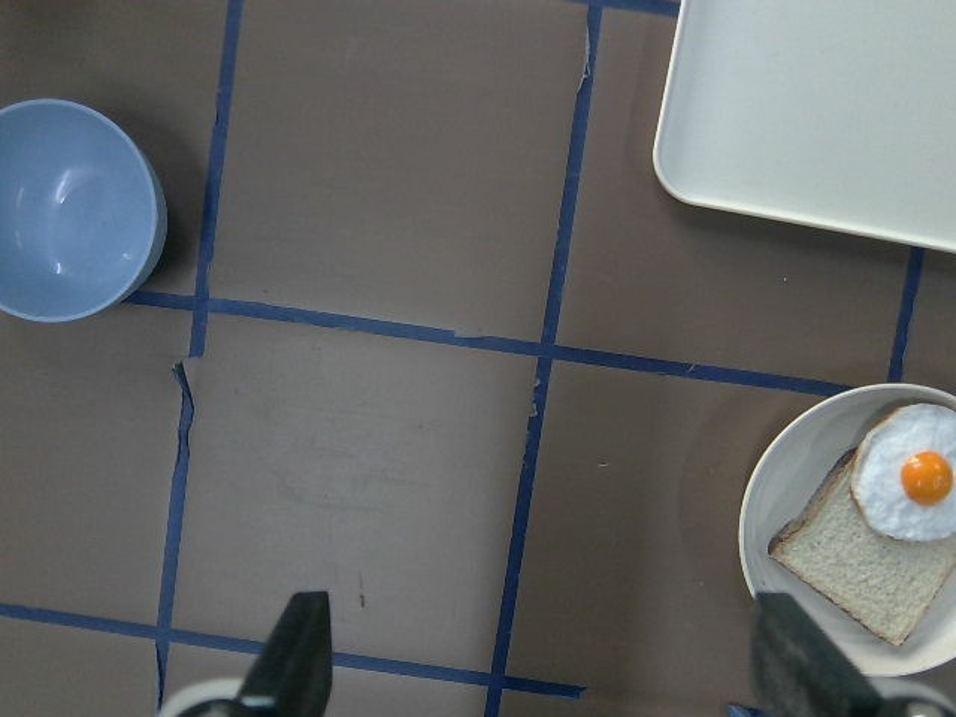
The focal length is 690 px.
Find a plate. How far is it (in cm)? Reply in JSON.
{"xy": [792, 469], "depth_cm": 47.3}
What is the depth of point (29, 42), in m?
0.469
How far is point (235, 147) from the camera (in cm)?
47.2
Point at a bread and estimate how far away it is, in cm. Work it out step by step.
Location: (885, 578)
Endpoints: (810, 501), (929, 602)
Size in pixels = √((929 - 810)² + (602 - 501)²) = 156 px
Physical size ≈ 10.6 cm
Distance from the camera = focal length · physical size / size in pixels = 690 · 10.6 / 156 = 46.9 cm
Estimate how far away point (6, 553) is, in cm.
49.2
